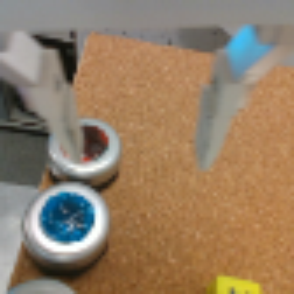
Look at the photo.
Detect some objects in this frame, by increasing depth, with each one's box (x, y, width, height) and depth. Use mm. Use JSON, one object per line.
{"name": "silver round tin", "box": [21, 182, 87, 91], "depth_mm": 280}
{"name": "silver round tin", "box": [49, 119, 73, 67], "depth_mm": 319}

